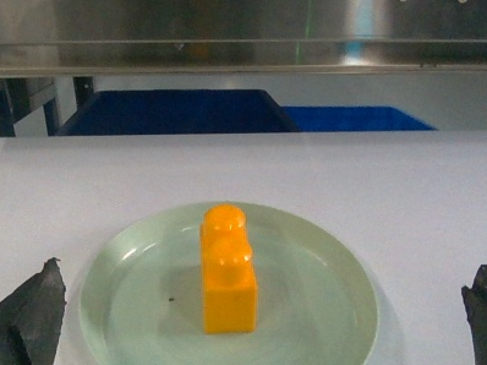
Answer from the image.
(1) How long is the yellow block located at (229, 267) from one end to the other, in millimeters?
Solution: I'd say 77 mm.
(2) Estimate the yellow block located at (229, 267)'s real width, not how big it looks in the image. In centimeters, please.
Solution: 2.9 cm, roughly.
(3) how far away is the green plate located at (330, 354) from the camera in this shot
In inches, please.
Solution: Somewhere near 11.0 in.
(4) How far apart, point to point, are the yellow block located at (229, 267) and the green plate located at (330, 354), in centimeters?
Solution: Around 7.7 cm.
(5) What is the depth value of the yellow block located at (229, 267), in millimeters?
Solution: Around 273 mm.
